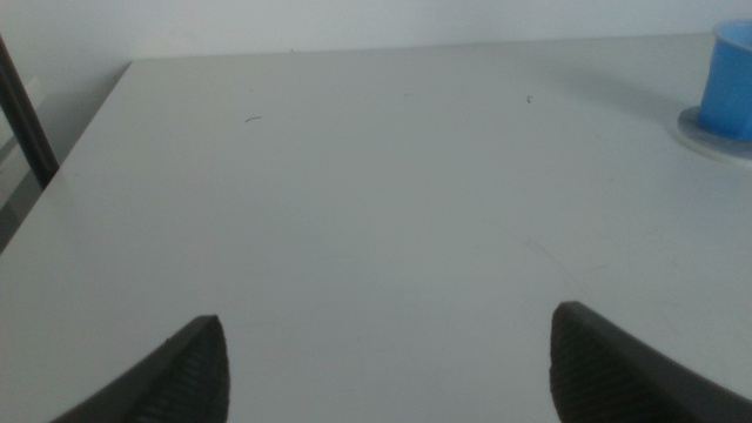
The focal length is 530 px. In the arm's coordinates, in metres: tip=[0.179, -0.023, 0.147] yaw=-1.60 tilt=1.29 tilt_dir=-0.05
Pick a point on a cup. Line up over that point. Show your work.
Cup: pixel (732, 80)
Where the gripper would land: below the image
Gap right in the image ≈ 0.274 m
Gap up in the image ≈ 0.306 m
Image right, in the arm's axes = (cos(yaw), sin(yaw)) = (cos(-1.60), sin(-1.60)) = (-0.029, -1.000)
Image up, in the arm's axes = (-sin(yaw), cos(yaw)) = (1.000, -0.029)
Move = gap right × image right + gap up × image up = 0.274 × (-0.029, -1.000) + 0.306 × (1.000, -0.029) = (0.298, -0.283) m
New position = tip + move = (0.179, -0.023) + (0.298, -0.283) = (0.477, -0.306) m
Length of the move = √(0.298² + (-0.283)²) = 0.411 m
Lined up to begin with (within 0.02 m)? 0.411 ≥ 0.02, so no
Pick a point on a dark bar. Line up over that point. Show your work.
Dark bar: pixel (24, 112)
Where the gripper would land: below the image
Gap right in the image ≈ -0.275 m
Gap up in the image ≈ 0.312 m
Image right, in the arm's axes = (cos(yaw), sin(yaw)) = (cos(-1.60), sin(-1.60)) = (-0.029, -1.000)
Image up, in the arm's axes = (-sin(yaw), cos(yaw)) = (1.000, -0.029)
Move = gap right × image right + gap up × image up = -0.275 × (-0.029, -1.000) + 0.312 × (1.000, -0.029) = (0.320, 0.266) m
New position = tip + move = (0.179, -0.023) + (0.320, 0.266) = (0.499, 0.243) m
Length of the move = √(0.320² + 0.266²) = 0.416 m
Lined up to begin with (within 0.02 m)? 0.416 ≥ 0.02, so no
